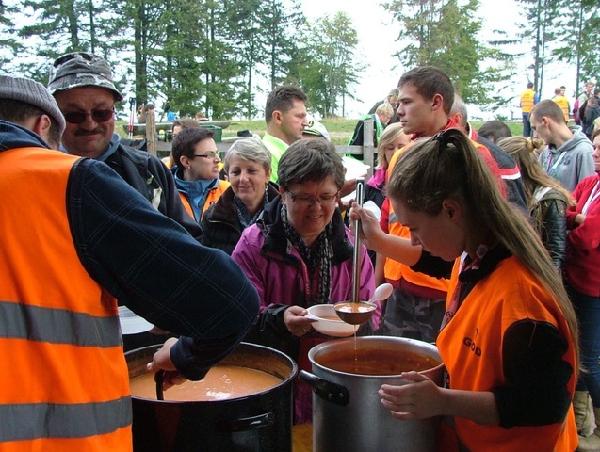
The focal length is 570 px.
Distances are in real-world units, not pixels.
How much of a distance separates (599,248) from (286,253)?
223cm

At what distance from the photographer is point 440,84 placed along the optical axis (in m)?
3.20

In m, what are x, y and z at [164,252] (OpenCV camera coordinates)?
(-0.23, 0.05, 0.99)

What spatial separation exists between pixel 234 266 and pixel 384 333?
215cm

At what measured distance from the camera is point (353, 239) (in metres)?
2.17

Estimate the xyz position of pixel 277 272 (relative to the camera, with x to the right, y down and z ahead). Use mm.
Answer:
(-81, 166, 2046)

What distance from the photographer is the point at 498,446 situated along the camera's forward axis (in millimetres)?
1262

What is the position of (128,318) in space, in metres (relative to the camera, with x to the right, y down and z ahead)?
(-0.49, 0.26, 1.63)

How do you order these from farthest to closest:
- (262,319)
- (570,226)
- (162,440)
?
(570,226), (262,319), (162,440)

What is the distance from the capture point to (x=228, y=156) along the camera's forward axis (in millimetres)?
3260

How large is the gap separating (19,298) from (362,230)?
1.35m

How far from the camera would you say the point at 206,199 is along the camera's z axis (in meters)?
3.99

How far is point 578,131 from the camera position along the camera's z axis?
5079mm

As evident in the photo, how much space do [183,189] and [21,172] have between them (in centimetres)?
306

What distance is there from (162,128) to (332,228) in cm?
1094

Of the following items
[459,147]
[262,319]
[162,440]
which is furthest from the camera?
[262,319]

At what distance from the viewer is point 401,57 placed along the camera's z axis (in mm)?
31275

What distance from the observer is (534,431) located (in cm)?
124

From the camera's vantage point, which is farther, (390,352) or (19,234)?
(390,352)

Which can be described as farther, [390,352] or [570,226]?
[570,226]

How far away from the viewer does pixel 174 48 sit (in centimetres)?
2595

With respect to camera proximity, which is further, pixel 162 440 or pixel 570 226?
pixel 570 226

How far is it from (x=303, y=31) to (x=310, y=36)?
20.7 inches
